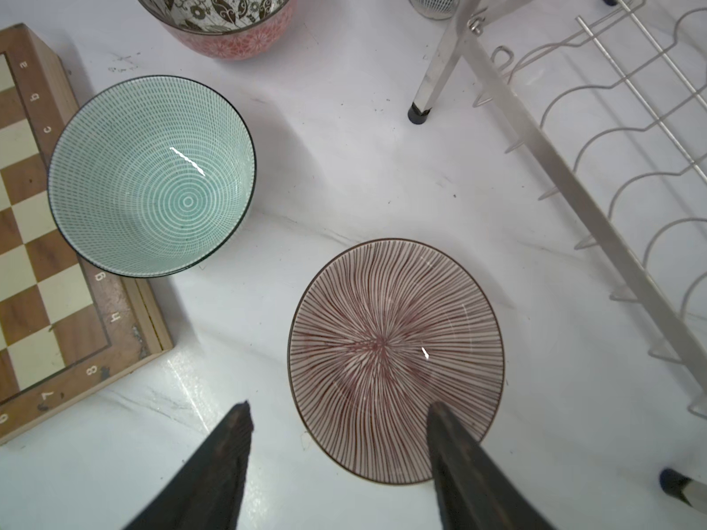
Query: Compared to the pale green bowl at (151,177), is the pink radial-lined bowl at (396,358) more to the left or to the right in this photo?
A) right B) left
Result: A) right
Query: Measured directly from the gripper's fingertips, is the checkered wooden board at (6,230) more than 30 cm away?
A) No B) Yes
Result: A) No
Query: Toward the pale green bowl at (151,177), does the pink radial-lined bowl at (396,358) need to move up or down in the image?
A) up B) down
Result: A) up
